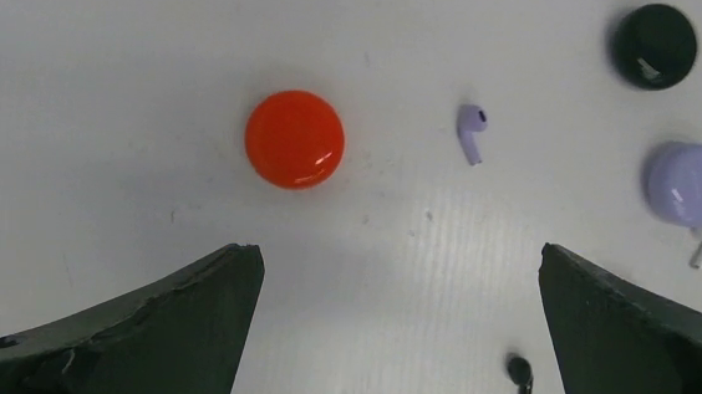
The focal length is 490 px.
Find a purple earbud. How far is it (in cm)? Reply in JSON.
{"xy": [473, 122], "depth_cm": 26.0}
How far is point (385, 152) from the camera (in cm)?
26.3
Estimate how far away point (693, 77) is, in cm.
29.6
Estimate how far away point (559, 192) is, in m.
0.282
